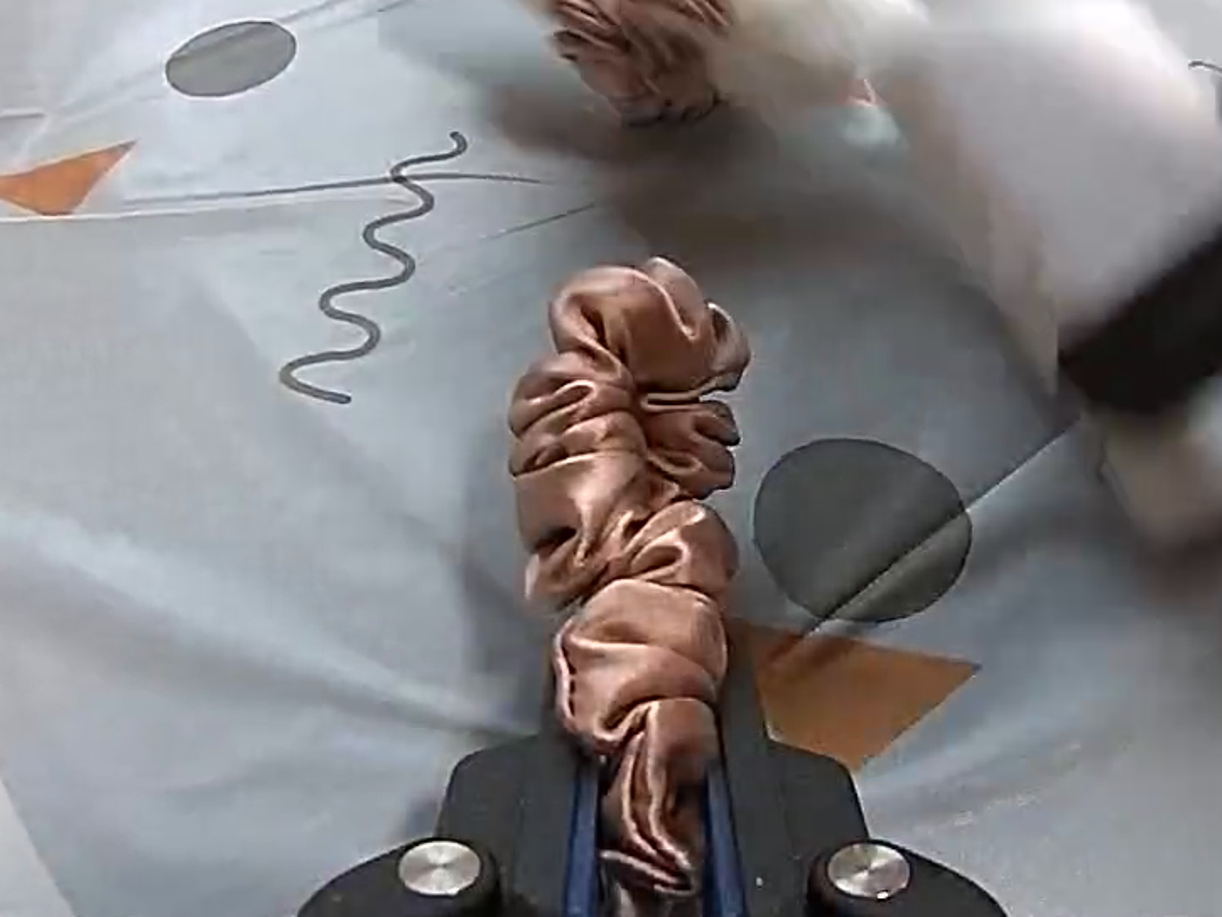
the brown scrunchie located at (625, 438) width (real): 2.2 centimetres
